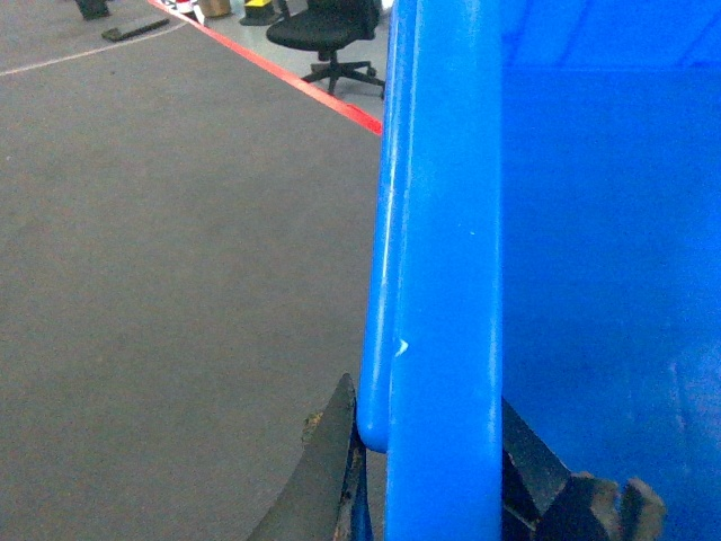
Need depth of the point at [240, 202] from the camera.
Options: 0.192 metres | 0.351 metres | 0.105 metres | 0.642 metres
0.642 metres
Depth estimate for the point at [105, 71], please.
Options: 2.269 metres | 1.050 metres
1.050 metres
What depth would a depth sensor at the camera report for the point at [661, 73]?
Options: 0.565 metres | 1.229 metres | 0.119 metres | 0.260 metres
0.260 metres
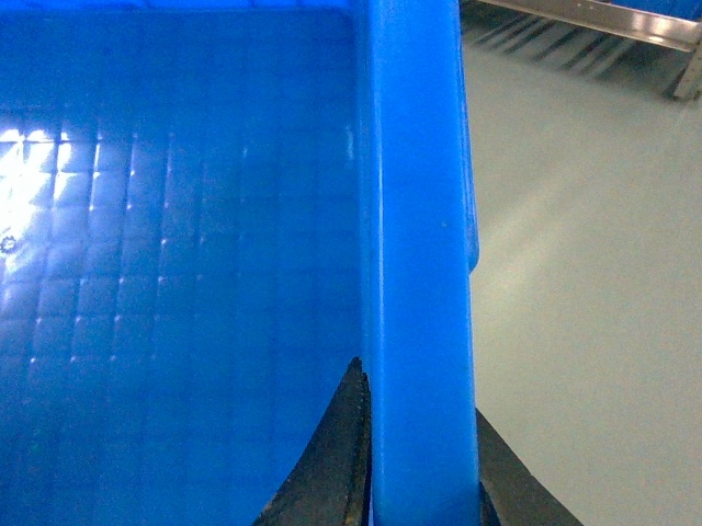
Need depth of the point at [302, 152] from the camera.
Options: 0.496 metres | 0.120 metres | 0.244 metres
0.244 metres
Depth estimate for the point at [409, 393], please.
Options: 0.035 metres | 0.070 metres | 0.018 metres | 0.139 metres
0.070 metres
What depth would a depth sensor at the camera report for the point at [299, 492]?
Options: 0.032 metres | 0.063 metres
0.063 metres
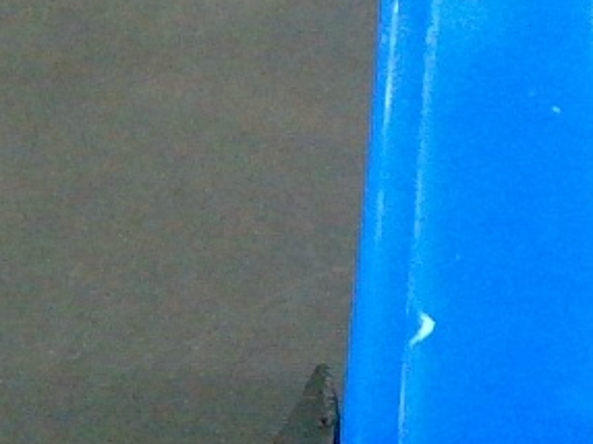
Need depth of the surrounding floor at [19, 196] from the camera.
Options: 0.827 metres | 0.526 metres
0.526 metres
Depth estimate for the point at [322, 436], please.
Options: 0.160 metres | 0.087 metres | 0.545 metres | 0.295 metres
0.087 metres
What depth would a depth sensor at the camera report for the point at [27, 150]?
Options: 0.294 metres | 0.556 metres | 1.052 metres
0.556 metres
